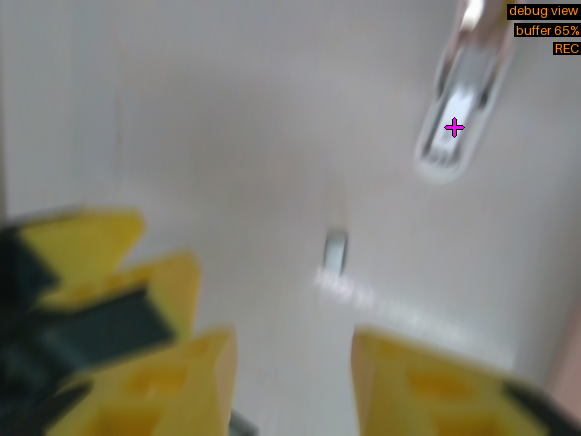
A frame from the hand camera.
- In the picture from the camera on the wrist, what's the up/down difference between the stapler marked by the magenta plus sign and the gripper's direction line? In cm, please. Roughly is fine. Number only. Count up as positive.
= +4
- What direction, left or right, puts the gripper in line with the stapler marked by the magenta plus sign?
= right
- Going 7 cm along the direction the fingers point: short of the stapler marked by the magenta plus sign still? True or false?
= true
